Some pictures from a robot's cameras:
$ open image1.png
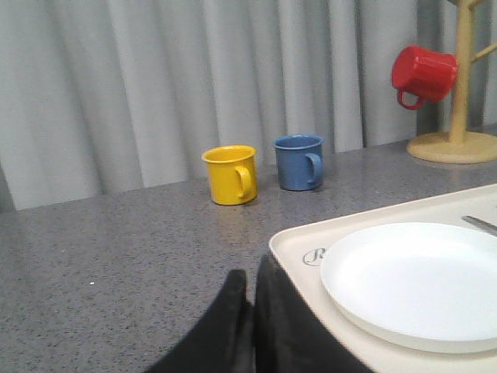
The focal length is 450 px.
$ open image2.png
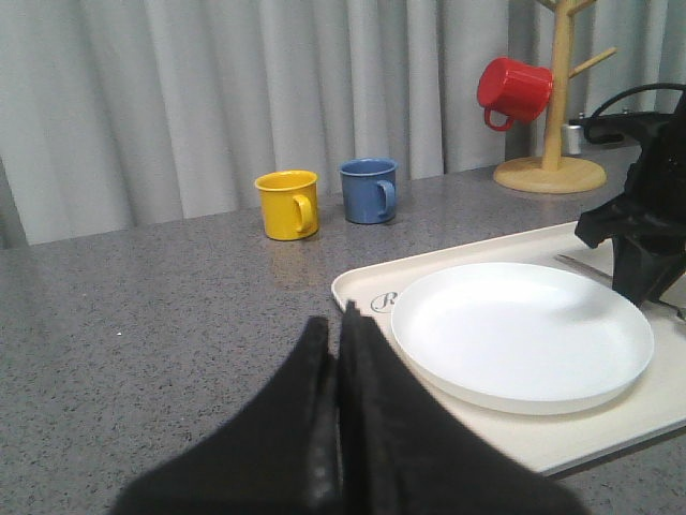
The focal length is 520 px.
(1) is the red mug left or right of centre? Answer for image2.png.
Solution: Right
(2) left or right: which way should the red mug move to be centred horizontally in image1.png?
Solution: Left
